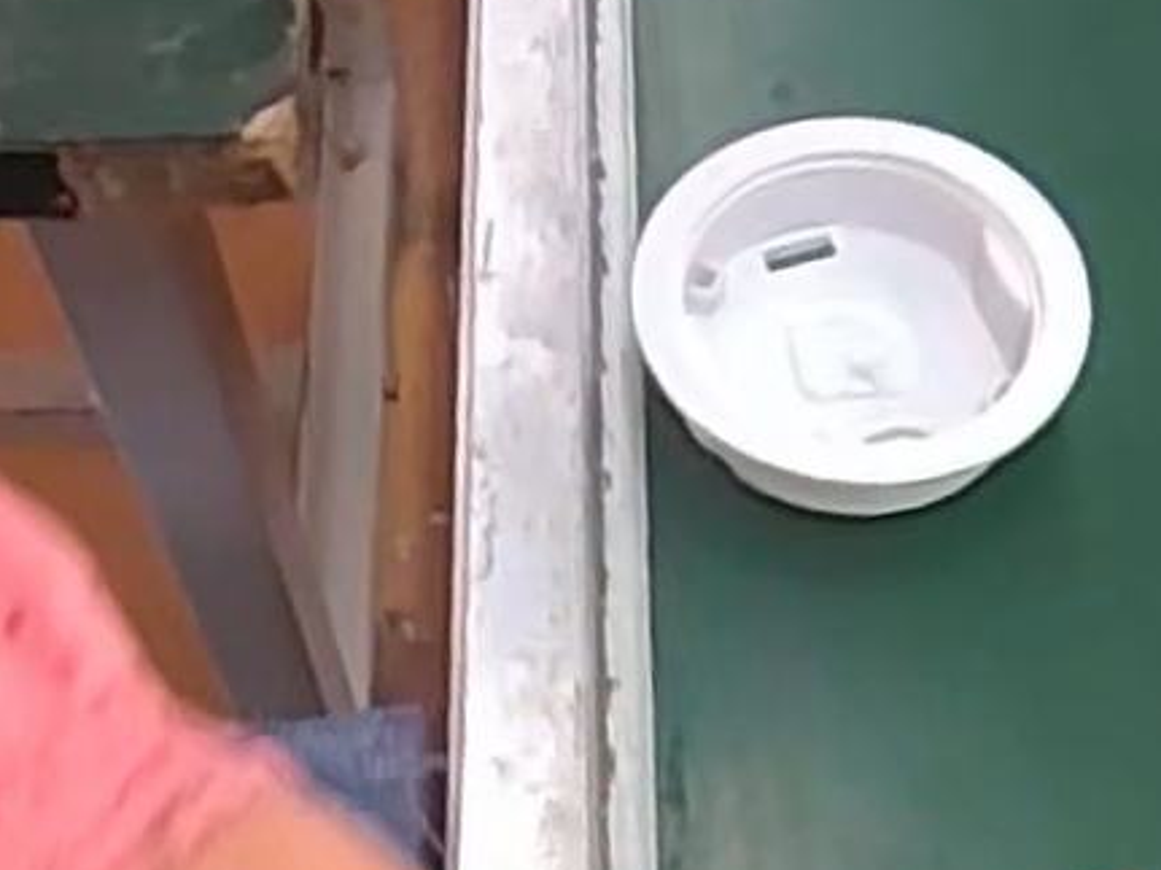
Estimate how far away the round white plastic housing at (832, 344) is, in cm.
33.9
